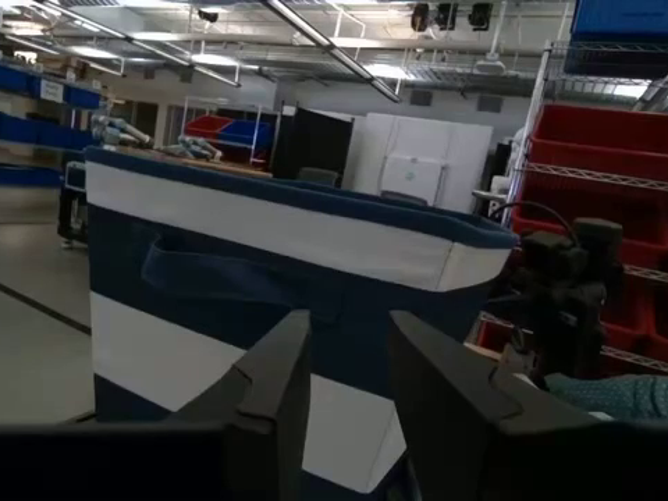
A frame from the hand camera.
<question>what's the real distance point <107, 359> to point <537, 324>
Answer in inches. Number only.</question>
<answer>18.9</answer>
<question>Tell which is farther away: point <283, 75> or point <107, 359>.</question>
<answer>point <283, 75></answer>
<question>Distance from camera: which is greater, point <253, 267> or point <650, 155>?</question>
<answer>point <650, 155></answer>
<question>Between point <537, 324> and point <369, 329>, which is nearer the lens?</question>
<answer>point <369, 329></answer>
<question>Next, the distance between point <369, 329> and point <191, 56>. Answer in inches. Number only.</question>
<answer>230.6</answer>
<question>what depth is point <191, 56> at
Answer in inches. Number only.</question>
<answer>208.4</answer>
